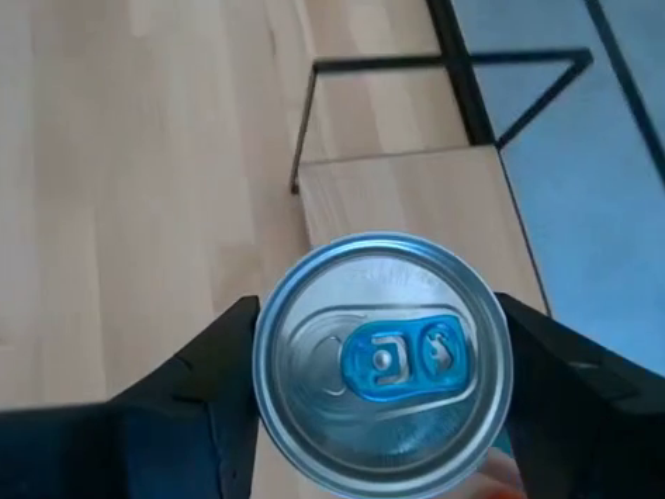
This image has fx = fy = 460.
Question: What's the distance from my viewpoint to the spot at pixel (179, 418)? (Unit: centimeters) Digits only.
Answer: 5.9

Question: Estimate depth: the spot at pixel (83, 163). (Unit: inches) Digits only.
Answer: 16.4

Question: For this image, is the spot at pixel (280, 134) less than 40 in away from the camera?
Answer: yes

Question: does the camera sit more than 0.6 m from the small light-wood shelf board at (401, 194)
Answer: no

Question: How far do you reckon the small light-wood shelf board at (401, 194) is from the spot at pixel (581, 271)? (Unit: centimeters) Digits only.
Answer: 120.8

